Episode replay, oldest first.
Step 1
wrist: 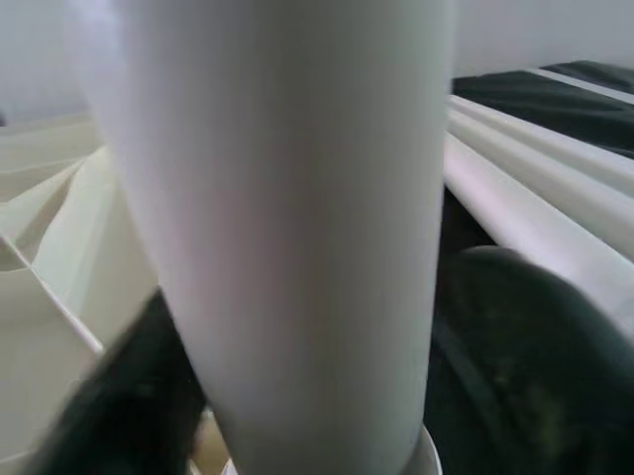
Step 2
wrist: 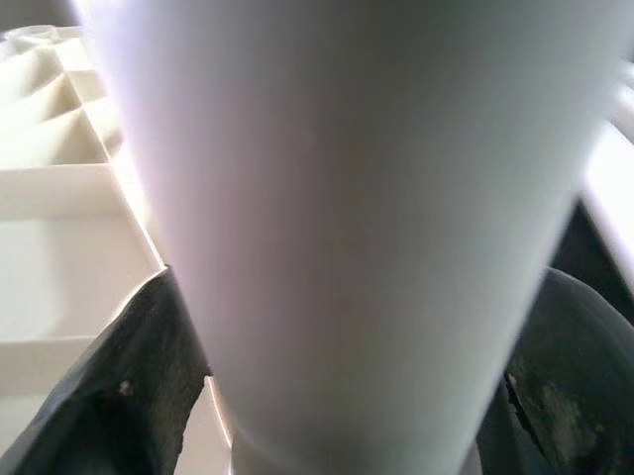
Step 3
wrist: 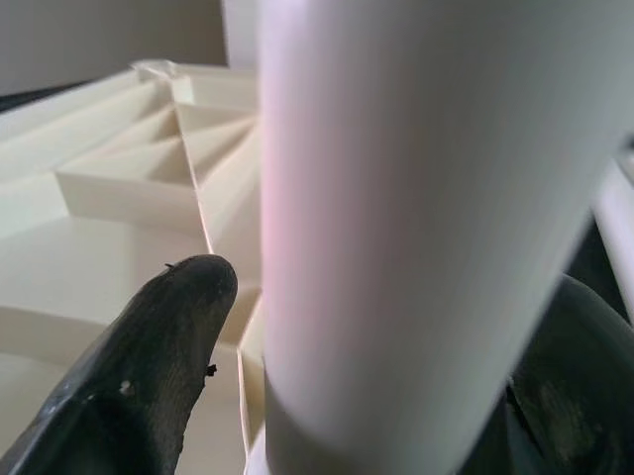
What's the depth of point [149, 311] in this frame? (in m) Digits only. 0.067
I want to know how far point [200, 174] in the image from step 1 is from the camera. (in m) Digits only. 0.049
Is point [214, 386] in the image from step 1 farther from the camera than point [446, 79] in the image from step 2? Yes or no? Yes.
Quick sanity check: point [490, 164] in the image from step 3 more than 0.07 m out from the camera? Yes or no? No.
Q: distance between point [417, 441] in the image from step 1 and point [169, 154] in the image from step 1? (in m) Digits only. 0.068
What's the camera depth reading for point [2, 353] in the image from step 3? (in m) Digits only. 0.193
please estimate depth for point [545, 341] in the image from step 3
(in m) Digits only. 0.068
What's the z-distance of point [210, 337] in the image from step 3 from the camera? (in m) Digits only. 0.083
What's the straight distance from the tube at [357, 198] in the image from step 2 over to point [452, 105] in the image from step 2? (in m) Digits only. 0.013
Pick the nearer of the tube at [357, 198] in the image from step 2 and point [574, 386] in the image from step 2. tube at [357, 198] in the image from step 2
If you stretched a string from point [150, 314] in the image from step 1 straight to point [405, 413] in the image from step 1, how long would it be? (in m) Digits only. 0.046
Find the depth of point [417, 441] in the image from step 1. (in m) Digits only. 0.077
